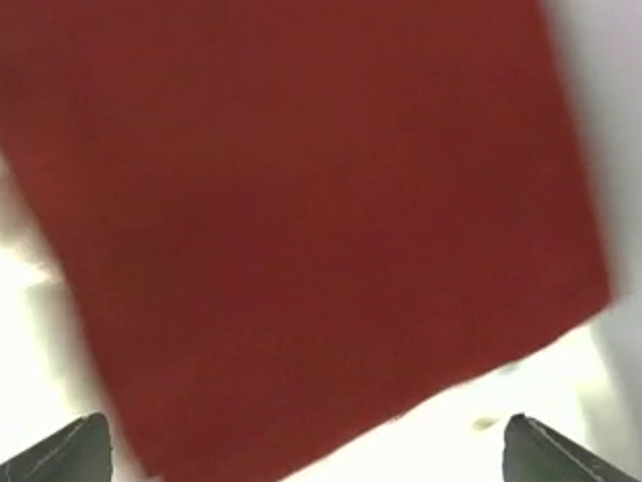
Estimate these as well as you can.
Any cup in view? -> No
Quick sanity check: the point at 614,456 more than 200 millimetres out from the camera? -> Yes
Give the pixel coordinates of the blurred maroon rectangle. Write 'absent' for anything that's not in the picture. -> 278,165
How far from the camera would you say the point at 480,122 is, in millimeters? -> Roughly 349 millimetres.
